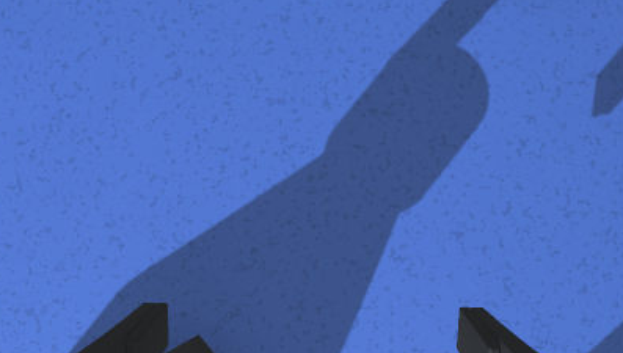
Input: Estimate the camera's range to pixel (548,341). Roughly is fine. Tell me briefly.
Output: Somewhere near 193 millimeters.
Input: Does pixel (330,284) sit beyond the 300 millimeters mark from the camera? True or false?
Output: false
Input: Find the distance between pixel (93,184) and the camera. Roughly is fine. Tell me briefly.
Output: 204 millimeters, roughly.
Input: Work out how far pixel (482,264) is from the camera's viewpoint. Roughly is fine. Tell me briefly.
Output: 198 millimeters from the camera.
